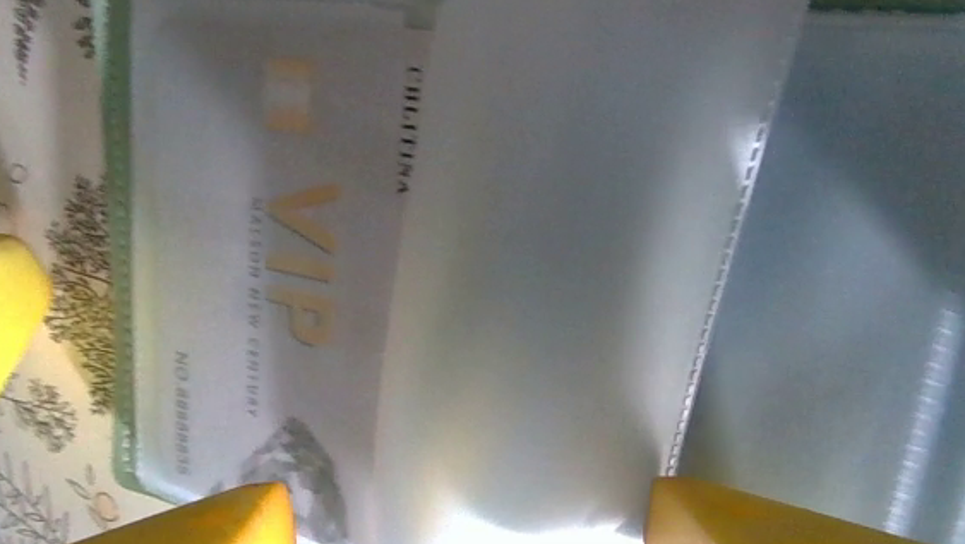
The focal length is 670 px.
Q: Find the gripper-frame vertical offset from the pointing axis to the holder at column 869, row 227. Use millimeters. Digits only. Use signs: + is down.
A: -40
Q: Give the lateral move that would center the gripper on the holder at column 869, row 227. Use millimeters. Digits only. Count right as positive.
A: 50
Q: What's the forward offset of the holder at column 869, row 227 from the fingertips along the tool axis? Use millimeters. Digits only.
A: 8
